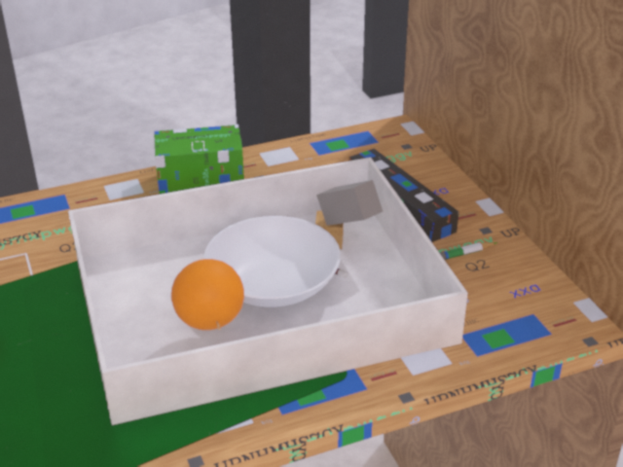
closer to viewer the block at (349, 202) vs pixel (88, 112)	the block at (349, 202)
lens-to-pencil at (465, 250) distance	1.23 meters
pixel (190, 266) or the box at (198, 158) in front	pixel (190, 266)
the bowl at (277, 258) distance to camera	1.22 meters
Distance (the block at (349, 202), pixel (200, 379))	0.30 meters
measured depth of pixel (458, 59)	1.34 meters
